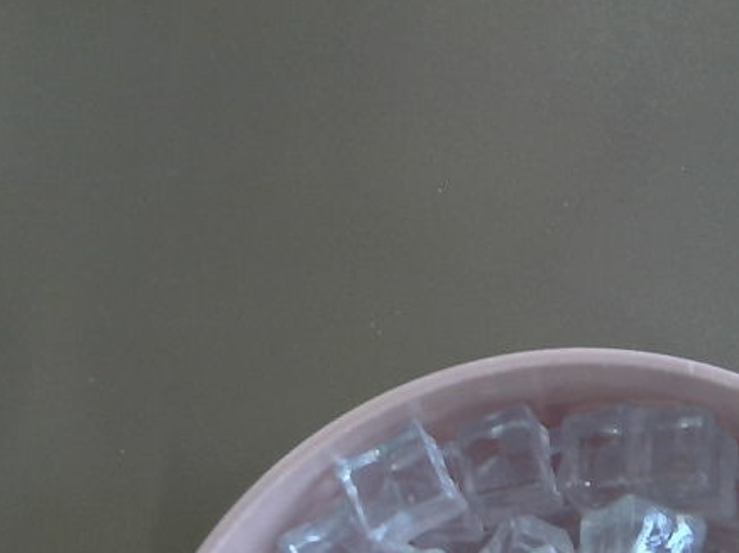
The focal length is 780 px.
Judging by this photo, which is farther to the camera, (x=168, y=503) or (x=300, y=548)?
(x=168, y=503)

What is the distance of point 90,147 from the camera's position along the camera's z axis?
0.994 ft

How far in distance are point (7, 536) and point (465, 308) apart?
0.581 feet

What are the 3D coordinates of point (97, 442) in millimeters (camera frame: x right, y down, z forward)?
(-95, 58, 280)

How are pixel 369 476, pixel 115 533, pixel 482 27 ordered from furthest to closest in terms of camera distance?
pixel 482 27, pixel 115 533, pixel 369 476

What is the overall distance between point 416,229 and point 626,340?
84mm

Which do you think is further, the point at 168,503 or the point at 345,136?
the point at 345,136

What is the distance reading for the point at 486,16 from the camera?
295 millimetres

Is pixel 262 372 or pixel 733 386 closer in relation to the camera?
pixel 733 386

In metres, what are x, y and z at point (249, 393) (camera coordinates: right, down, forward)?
(-0.042, 0.041, 0.277)

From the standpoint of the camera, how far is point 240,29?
1.004 ft

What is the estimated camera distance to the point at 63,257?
0.29 metres

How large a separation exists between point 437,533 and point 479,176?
0.443ft

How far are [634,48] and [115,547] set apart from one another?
256 millimetres

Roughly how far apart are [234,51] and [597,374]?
0.20m

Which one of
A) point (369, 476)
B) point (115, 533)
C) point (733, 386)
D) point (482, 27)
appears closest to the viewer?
point (733, 386)

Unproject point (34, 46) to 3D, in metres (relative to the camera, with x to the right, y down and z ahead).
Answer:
(-0.126, -0.087, 0.315)

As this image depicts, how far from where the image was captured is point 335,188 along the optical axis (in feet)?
0.95

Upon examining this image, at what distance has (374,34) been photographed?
0.30 m

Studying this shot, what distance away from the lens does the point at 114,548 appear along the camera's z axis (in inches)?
10.67

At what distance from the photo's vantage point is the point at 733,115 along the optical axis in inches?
10.86

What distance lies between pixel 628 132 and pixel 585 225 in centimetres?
3.8

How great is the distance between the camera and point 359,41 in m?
0.30
